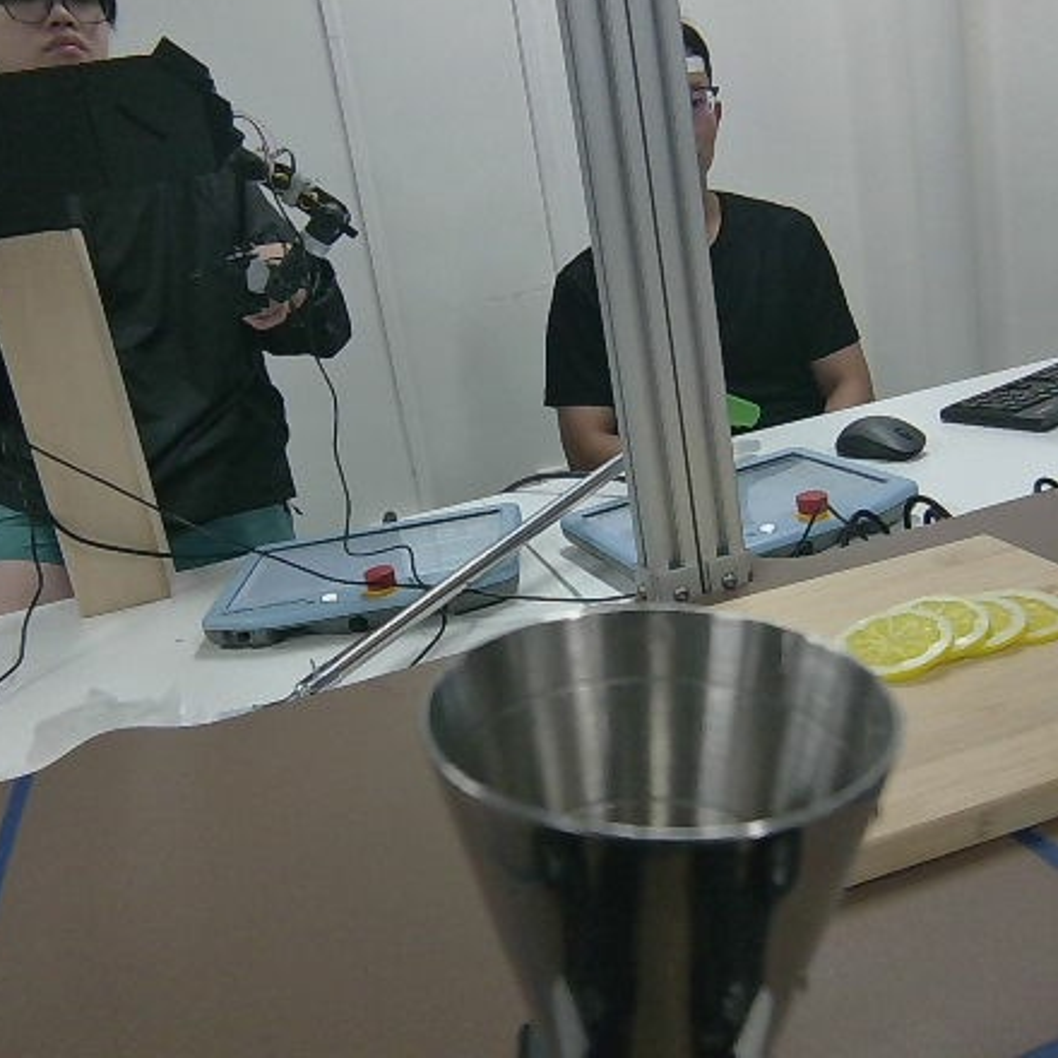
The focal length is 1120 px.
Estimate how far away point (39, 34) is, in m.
1.360
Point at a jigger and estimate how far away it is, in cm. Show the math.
Pixel: (643, 852)
Endpoints: (460, 831), (862, 831)
Size in the image = 862 - 460 = 402 px
Actual size: about 5.4 cm
Depth = focal length * actual size / size in the image = 1120 * 5.4 / 402 = 15.0 cm
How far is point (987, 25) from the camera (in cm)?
242.1
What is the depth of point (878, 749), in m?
0.162
